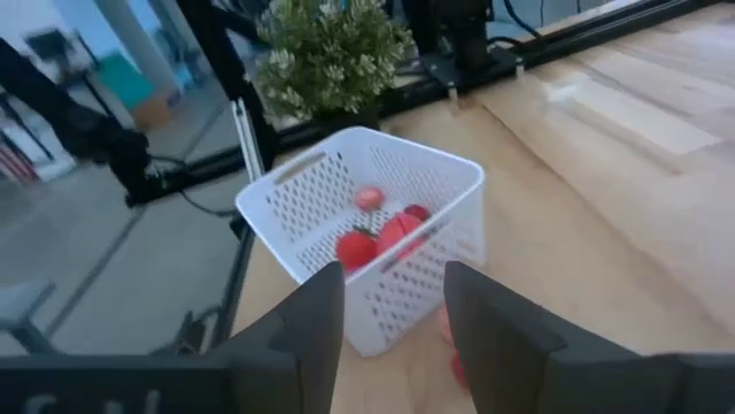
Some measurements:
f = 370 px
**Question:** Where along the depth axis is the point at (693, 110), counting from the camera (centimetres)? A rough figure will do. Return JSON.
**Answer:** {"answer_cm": 37}

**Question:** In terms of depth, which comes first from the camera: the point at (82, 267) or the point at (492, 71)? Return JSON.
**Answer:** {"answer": "point at (492, 71)"}

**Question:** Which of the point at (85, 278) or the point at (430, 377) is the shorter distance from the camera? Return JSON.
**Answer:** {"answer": "point at (430, 377)"}

